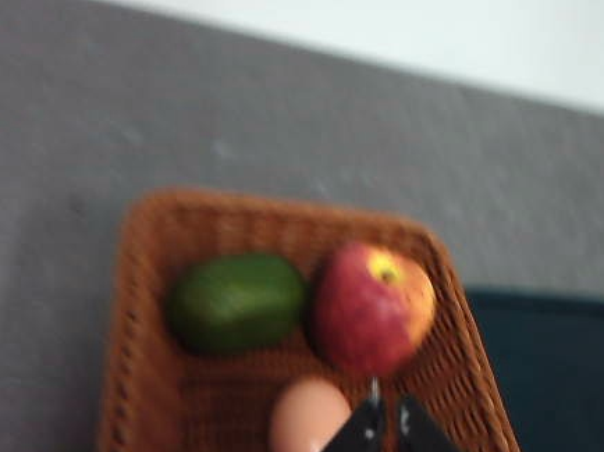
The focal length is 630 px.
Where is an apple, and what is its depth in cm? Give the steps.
Pixel: (375, 296)
Edge pixels: (351, 373), (392, 251)
Span in the image = sqrt((392 - 351)^2 + (373 - 251)^2) = 129 px
Real span: about 7.7 cm
Distance = focal length * real span / span in the image = 630 * 7.7 / 129 = 37.6 cm
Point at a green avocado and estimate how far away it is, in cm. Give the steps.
Pixel: (233, 303)
Edge pixels: (167, 318), (305, 288)
Span in the image = sqrt((305 - 167)^2 + (318 - 288)^2) = 141 px
Real span: about 7.5 cm
Distance = focal length * real span / span in the image = 630 * 7.5 / 141 = 33.5 cm
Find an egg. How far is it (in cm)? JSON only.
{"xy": [311, 410], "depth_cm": 32.0}
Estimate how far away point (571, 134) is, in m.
0.752
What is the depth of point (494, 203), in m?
0.593
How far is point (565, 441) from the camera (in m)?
0.423
